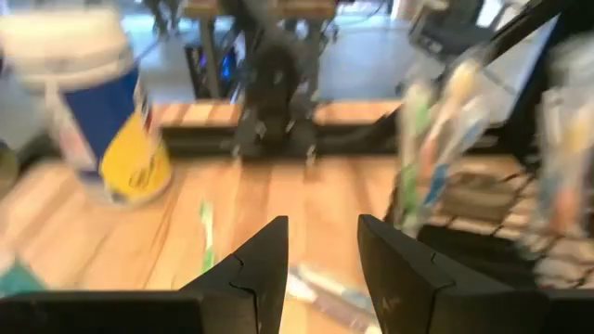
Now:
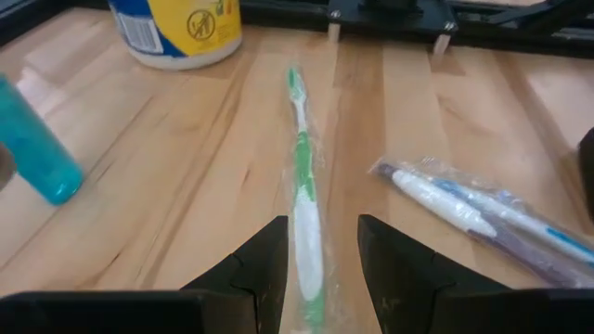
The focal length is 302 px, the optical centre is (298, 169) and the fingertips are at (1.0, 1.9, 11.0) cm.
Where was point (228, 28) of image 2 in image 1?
[159, 175]
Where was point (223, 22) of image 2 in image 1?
[155, 173]
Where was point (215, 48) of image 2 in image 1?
[151, 190]
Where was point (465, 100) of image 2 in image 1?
[323, 202]
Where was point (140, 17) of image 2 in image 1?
[96, 178]
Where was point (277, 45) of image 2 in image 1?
[197, 176]
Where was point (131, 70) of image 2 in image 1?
[90, 212]
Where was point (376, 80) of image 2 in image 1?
[265, 194]
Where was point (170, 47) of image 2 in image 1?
[117, 198]
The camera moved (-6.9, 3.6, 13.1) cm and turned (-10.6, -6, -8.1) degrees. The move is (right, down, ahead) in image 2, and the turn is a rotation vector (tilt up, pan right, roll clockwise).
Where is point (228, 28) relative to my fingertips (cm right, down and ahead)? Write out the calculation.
In image 1: (159, 175)
Lens distortion: small
Corrected for the turn = (159, 175) rotated by (10.6, 6, 8.1) degrees = (198, 103)
Shift in y = 103 - 28 = 75 px
Pixels from centre = 103 - 169 = -66 px
Depth = (focal length * move down - pixels from centre * move ahead) / shift = (302 * 3.6 - (-66) * 13.1) / 75 = (1087.2 - (-864.6)) / 75 = 1951.8 / 75 = 26.0 cm
Right of the camera ≈ -6.1 cm
Down from the camera ≈ -12.4 cm
From the fingertips = (right, down, depth) - fingertips = (-6.1, -12.4, 26.0) - (1.0, 1.9, 11.0) = (-7.1, -14.3, 15.0) cm
If I closed now, would that point be between the fingertips? no
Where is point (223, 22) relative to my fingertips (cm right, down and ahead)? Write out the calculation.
In image 1: (155, 173)
Lens distortion: small
Corrected for the turn = (155, 173) rotated by (10.6, 6, 8.1) degrees = (194, 100)
Shift in y = 100 - 22 = 78 px
Pixels from centre = 100 - 169 = -69 px
Depth = (focal length * move down - pixels from centre * move ahead) / shift = (302 * 3.6 - (-69) * 13.1) / 78 = (1087.2 - (-903.9)) / 78 = 1991.1 / 78 = 25.5 cm
Right of the camera ≈ -6.5 cm
Down from the camera ≈ -12.6 cm
From the fingertips = (right, down, depth) - fingertips = (-6.5, -12.6, 25.5) - (1.0, 1.9, 11.0) = (-7.5, -14.5, 14.5) cm
If I closed now, would that point be between the fingertips? no
